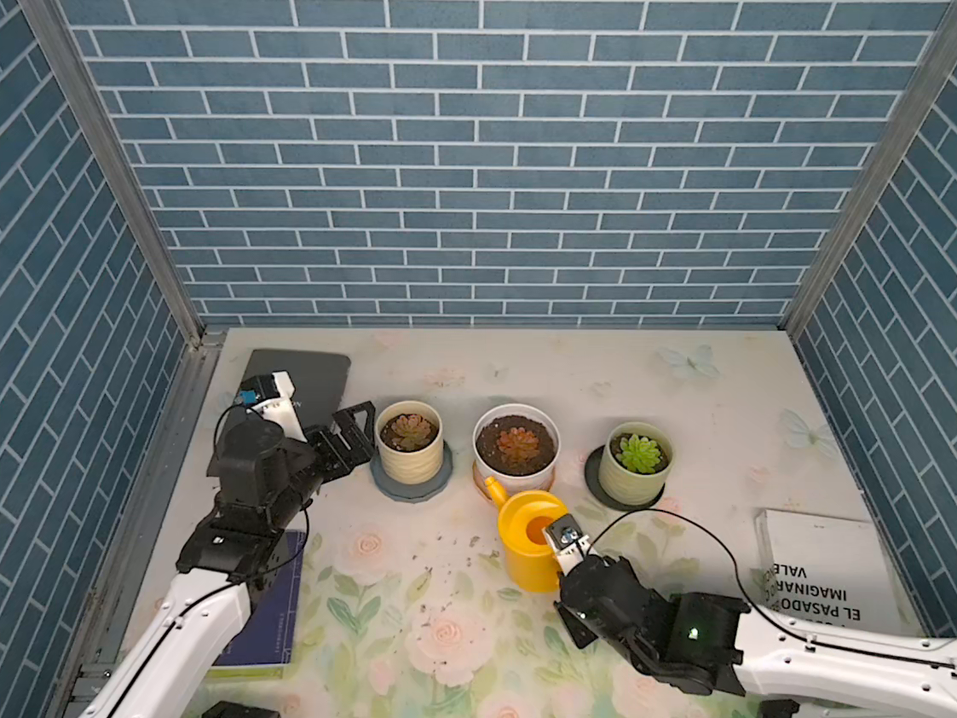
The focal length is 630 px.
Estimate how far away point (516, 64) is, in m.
0.882
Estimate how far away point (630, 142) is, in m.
0.976
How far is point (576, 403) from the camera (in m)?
1.127
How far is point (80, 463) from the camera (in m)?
0.909
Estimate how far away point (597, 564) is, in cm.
62.0
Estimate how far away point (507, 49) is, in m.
0.866
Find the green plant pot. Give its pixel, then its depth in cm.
(636, 459), 94.0 cm
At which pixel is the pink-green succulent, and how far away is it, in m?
(405, 431), 0.971 m
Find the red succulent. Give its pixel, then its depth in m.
(519, 444), 0.935 m
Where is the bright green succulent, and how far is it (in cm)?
(640, 454), 94.7 cm
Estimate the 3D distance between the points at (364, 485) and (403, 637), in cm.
25.0
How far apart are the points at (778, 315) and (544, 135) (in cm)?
64.1
